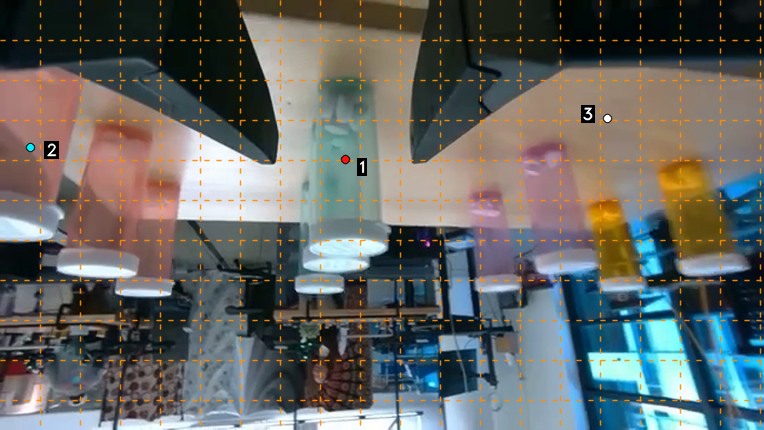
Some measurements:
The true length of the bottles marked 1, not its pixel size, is 6.5 centimeters.
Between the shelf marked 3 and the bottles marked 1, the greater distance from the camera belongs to the shelf.
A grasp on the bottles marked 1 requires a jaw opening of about 2.5 centimeters.
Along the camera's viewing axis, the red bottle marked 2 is 10.2 centimeters out.
